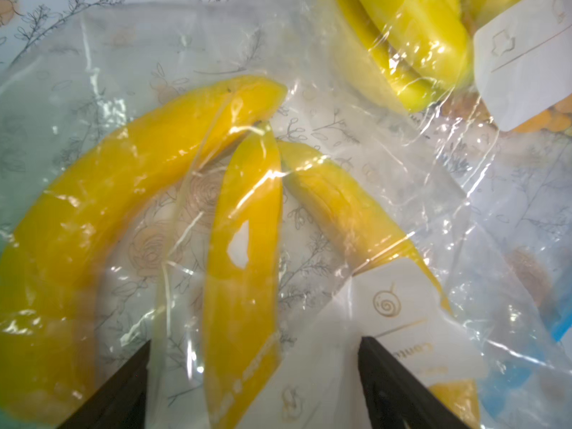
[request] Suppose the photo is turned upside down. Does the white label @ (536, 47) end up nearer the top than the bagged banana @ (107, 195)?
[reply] no
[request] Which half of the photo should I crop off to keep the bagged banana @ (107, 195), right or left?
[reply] right
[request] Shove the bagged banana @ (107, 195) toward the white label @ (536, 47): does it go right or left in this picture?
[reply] right
